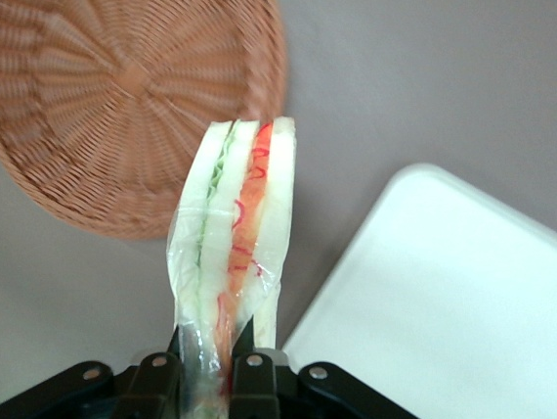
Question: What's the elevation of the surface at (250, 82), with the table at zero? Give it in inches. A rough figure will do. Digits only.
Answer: 1

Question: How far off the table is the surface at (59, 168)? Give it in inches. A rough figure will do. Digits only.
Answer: 1

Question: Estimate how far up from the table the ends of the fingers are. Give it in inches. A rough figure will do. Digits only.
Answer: 9

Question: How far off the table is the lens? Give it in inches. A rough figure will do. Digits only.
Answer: 15

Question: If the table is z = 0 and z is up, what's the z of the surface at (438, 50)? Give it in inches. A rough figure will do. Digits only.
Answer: 0

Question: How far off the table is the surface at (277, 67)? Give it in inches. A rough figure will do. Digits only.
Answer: 2

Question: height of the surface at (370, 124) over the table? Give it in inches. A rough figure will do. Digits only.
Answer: 0

